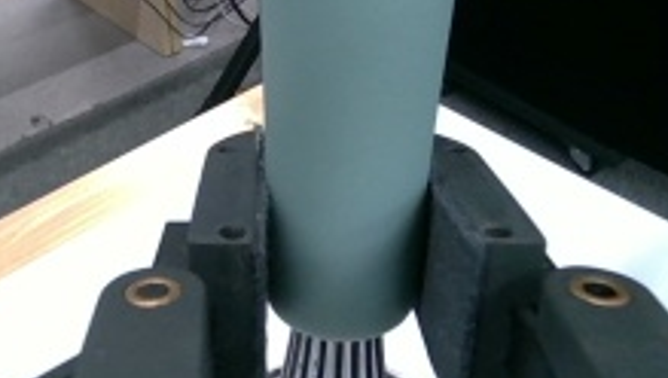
Q: what's the real distance point 120,336 to point 605,306
Answer in m. A rough figure will do.
A: About 0.05 m.
Q: I'd like the distance from the camera to point 483,233. Answer in m. A rough figure will do.
A: About 0.08 m.
Q: how far away is point 587,16 from the camera in this shot
Answer in m. A rough figure will do.
A: About 1.13 m.
